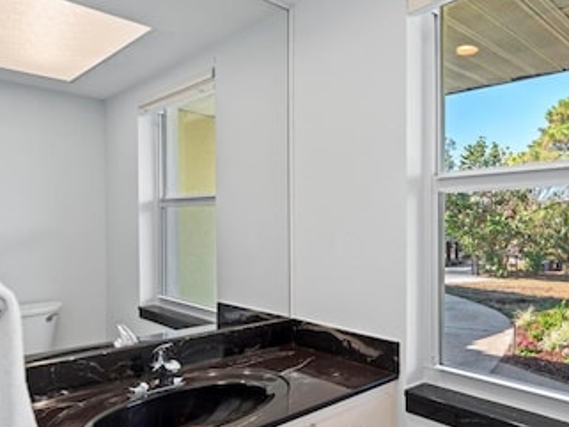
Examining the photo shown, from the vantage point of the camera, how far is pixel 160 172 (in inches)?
75.5

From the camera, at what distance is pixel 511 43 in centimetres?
141

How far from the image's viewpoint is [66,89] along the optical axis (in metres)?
1.69

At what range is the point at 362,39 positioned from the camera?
176 cm

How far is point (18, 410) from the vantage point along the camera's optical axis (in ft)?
2.19

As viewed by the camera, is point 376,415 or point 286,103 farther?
point 286,103

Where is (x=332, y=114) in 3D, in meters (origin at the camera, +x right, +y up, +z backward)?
(0.20, 0.39, -1.88)

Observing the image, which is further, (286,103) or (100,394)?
(286,103)

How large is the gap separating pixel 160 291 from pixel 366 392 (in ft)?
2.80

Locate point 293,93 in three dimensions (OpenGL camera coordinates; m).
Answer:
(0.06, 0.51, -2.07)

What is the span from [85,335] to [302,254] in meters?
0.80

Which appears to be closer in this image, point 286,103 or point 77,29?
point 77,29

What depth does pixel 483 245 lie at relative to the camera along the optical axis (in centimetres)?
148

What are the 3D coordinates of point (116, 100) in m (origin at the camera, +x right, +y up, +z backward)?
(-0.54, 0.38, -1.78)

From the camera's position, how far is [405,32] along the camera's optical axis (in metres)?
1.59

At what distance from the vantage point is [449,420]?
141 centimetres

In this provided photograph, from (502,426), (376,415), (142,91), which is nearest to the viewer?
(502,426)

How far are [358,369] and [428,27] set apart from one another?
1.25 metres

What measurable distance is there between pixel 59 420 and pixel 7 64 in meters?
1.02

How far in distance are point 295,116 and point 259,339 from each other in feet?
3.09

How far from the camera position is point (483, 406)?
1370mm

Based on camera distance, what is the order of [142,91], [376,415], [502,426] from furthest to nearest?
1. [142,91]
2. [376,415]
3. [502,426]

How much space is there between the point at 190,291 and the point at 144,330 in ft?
0.75
